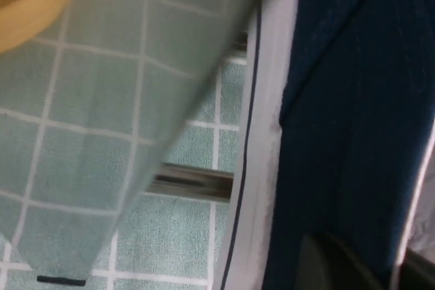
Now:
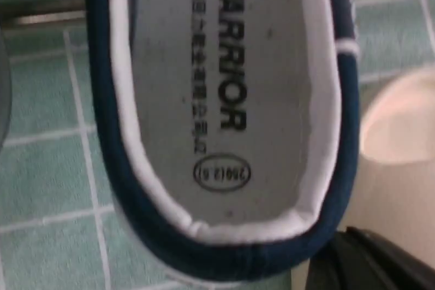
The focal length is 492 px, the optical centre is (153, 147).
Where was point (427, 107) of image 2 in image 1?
out of view
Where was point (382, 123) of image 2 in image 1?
out of view
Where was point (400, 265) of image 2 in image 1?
on the gripper
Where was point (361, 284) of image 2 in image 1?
on the gripper
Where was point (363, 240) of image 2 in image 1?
on the gripper
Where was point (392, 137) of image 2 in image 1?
out of view
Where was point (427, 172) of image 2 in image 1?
out of view
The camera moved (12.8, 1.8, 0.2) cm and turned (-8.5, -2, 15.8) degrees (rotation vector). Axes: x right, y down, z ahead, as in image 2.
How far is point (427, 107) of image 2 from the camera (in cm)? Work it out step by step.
Same point in image 1: out of view, so can't triangulate
Depth ~ 23.6 cm
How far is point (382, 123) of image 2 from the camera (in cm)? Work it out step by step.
Same point in image 1: out of view, so can't triangulate
Depth ~ 22.7 cm
